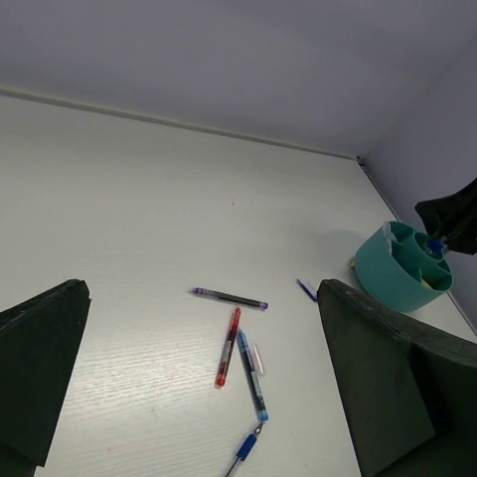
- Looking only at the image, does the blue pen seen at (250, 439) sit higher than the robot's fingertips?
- no
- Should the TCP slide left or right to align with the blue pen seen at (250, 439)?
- right
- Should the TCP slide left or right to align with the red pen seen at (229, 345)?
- right
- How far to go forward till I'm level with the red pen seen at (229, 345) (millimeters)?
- 128 millimeters
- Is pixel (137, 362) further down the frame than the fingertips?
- yes
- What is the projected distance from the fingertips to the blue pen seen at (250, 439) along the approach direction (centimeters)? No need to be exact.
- 2 centimeters
